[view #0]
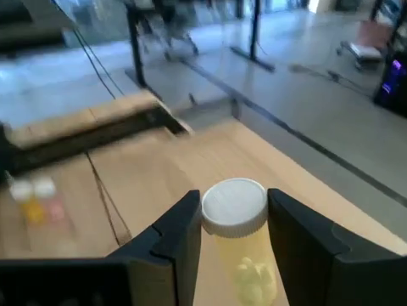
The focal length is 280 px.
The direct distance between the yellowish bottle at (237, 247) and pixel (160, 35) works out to 3.47 m.
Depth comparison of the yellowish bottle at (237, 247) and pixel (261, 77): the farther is pixel (261, 77).
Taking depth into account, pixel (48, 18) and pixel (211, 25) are 3.36 m apart.
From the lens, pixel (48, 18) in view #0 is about 0.79 m away.
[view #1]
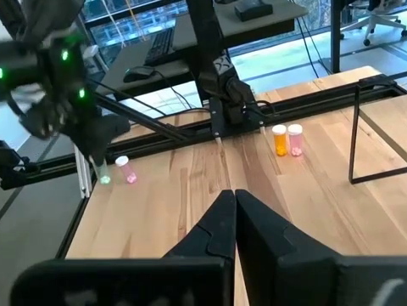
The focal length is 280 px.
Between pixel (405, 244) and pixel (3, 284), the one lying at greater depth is pixel (3, 284).
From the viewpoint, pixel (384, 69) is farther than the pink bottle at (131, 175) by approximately 1.71 m.
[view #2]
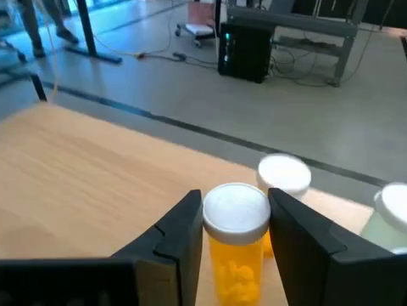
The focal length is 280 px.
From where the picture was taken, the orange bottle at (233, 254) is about 0.10 m away.
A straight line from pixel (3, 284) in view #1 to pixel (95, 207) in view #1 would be 1.51 m long.
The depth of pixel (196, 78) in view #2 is 2.59 m.
